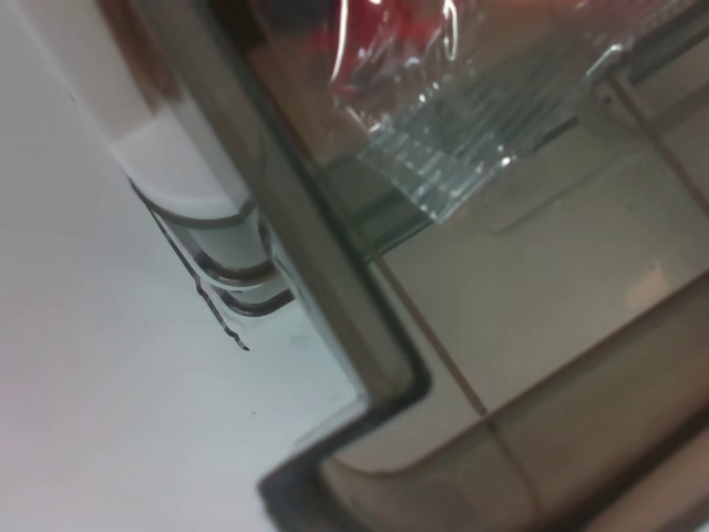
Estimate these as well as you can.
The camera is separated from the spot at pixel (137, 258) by 0.340m.
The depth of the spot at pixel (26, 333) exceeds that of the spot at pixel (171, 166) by 0.200m.
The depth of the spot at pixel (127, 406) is 0.331m.
